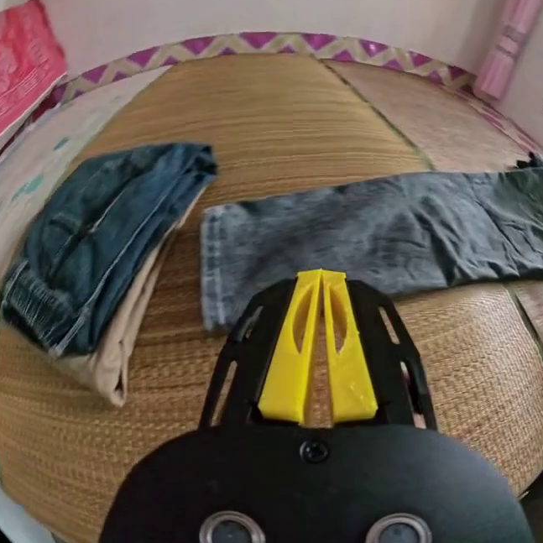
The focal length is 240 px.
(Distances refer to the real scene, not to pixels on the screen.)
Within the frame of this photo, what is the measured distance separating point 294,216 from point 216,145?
1.177 ft

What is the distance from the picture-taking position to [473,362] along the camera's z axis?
270 millimetres

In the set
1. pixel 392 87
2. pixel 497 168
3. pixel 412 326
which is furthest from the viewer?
pixel 392 87

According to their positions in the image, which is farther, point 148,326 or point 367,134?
point 367,134

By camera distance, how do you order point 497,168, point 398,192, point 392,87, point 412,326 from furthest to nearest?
point 392,87, point 497,168, point 398,192, point 412,326

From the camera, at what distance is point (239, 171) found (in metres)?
0.526

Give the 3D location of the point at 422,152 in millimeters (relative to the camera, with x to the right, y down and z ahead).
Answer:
(474, -395, 603)

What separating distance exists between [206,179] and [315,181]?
23.9cm

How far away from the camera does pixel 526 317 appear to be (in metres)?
0.297

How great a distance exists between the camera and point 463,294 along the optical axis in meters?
0.333

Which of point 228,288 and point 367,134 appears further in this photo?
point 367,134

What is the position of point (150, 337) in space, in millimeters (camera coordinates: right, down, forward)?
(-188, 99, 337)

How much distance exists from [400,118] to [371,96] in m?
0.254

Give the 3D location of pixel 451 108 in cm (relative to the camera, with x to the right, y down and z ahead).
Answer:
(108.5, -106.6, 99.3)

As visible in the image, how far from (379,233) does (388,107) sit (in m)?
0.861

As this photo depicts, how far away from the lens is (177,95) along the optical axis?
891mm

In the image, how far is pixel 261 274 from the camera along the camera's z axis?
13.99 inches

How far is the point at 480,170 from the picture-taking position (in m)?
0.587

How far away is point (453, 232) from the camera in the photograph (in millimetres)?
387

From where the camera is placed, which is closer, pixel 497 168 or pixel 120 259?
pixel 120 259

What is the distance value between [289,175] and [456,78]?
2.710 meters

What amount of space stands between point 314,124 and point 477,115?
1523 mm

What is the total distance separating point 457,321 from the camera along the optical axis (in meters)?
0.310
